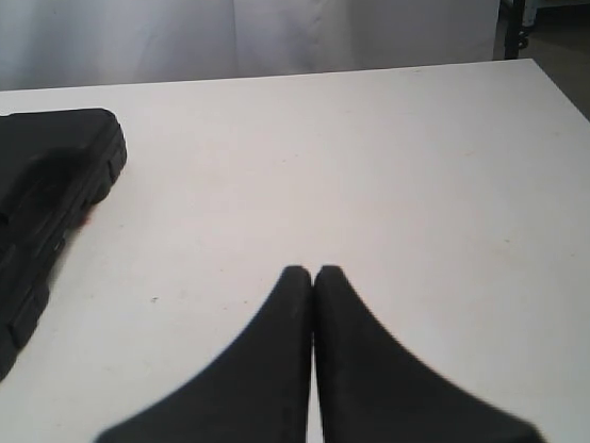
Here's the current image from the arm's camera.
- the surface at column 376, row 168 / the surface at column 562, row 424 distance: 25.9 cm.
- estimated depth of the surface at column 323, row 22: 76.0 cm.
- viewer distance to the surface at column 374, row 399: 6.6 cm.
- the surface at column 376, row 168 distance to camera: 47.9 cm.
- depth to the surface at column 526, row 331: 32.7 cm.
- the surface at column 562, row 424 distance from lens: 28.1 cm.
